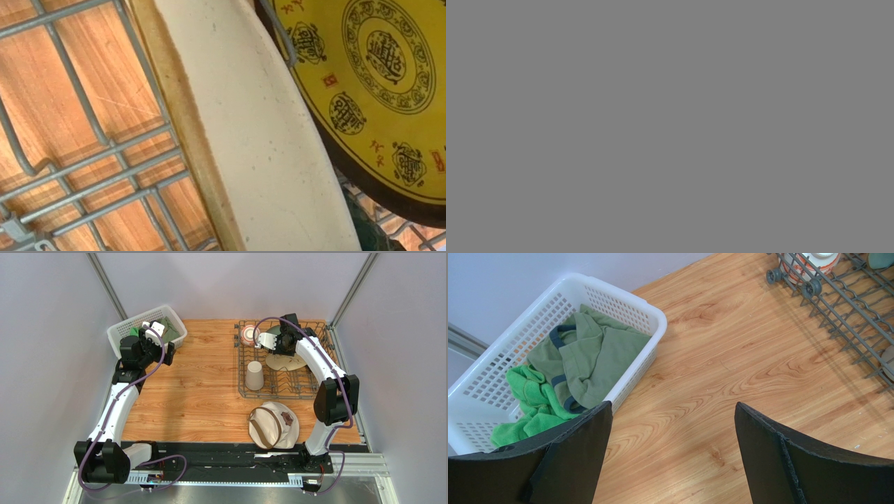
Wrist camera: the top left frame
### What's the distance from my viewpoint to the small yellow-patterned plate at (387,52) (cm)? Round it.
Somewhere near 21 cm.

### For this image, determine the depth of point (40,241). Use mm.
About 289 mm from the camera.

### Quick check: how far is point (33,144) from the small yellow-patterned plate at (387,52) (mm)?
About 168 mm apart.

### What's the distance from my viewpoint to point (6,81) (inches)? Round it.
Depth: 10 in.

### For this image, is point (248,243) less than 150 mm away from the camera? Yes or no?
yes

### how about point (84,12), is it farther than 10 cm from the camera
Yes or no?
yes

